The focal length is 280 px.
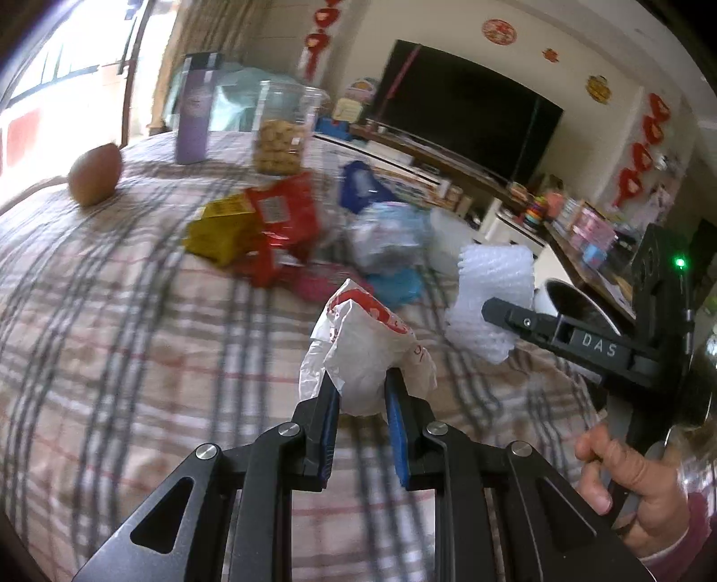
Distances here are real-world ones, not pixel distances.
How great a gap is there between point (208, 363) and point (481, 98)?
1.962 meters

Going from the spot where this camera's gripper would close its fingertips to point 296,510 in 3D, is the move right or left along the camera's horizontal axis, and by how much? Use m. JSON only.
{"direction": "left", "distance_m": 0.032}

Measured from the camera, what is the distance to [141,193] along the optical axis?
0.260 m

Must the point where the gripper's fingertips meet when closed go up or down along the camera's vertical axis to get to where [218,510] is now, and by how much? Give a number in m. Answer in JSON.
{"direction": "down", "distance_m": 0.018}

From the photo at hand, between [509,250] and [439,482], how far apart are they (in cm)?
17.0

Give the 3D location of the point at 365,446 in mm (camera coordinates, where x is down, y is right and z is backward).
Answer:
(79, 2, -145)

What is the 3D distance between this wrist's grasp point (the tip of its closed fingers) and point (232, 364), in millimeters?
84

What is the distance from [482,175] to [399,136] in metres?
0.623

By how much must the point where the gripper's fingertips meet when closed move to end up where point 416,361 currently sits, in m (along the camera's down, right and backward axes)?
(-0.008, 0.027, -0.004)

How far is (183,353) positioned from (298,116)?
1.236 feet

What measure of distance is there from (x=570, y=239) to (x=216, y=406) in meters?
1.440

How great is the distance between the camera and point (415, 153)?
1553 mm

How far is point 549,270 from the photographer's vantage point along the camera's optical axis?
1.133 metres

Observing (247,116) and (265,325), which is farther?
(247,116)

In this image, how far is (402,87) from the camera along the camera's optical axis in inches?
55.09

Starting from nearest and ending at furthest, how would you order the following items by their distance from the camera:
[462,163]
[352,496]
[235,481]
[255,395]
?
[235,481]
[352,496]
[255,395]
[462,163]

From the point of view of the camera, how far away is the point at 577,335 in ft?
0.339

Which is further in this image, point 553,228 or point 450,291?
point 553,228

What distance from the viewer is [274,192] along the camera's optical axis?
0.168 metres

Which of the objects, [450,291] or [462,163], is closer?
[450,291]

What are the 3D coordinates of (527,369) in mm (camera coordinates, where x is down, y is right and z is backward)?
(58, 157, -227)

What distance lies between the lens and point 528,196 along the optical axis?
4.793 feet

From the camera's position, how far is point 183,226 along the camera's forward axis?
227mm

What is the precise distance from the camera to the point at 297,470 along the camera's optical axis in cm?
6.5

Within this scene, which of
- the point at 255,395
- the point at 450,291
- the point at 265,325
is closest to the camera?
the point at 255,395

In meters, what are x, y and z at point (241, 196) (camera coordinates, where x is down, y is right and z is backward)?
(-0.090, -0.098, -0.196)

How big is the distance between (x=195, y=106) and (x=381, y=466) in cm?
51.5
